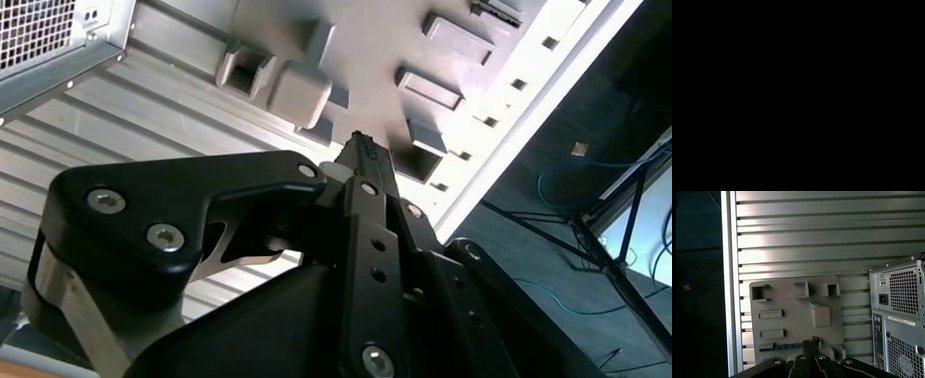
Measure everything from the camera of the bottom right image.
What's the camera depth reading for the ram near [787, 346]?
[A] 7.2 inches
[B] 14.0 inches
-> [B] 14.0 inches
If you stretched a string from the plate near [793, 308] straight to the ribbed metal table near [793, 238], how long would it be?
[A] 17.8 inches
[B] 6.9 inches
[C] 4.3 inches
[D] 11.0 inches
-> [B] 6.9 inches
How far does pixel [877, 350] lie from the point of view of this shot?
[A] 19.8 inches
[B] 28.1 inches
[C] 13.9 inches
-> [C] 13.9 inches
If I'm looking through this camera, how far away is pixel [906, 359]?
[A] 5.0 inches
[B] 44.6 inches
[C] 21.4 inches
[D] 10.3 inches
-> [D] 10.3 inches
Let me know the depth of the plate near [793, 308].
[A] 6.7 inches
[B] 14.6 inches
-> [B] 14.6 inches
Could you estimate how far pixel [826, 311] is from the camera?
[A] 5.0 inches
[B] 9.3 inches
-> [B] 9.3 inches
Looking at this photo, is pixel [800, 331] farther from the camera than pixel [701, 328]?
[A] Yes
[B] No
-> [B] No
